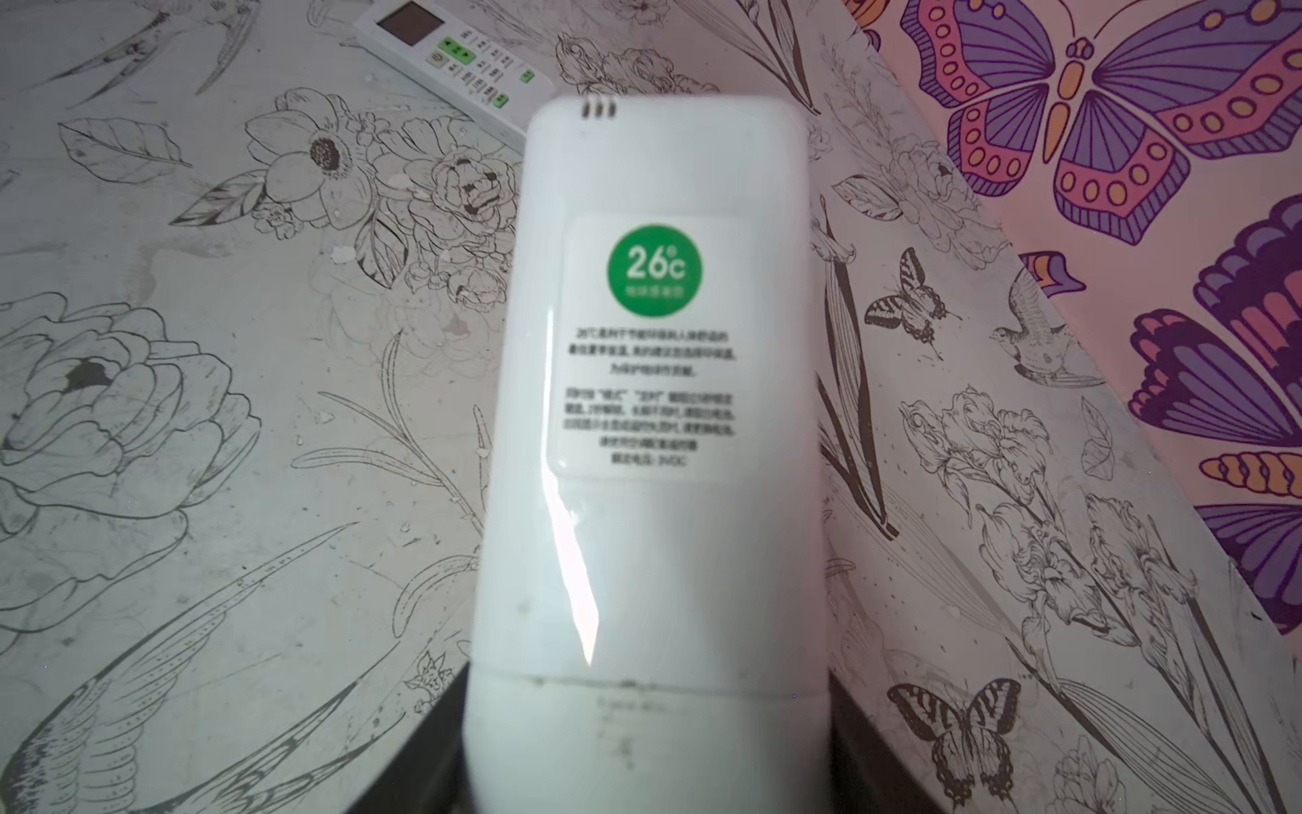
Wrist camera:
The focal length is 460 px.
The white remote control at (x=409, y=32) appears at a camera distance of 30 centimeters.
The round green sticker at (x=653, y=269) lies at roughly 8 centimeters from the camera.
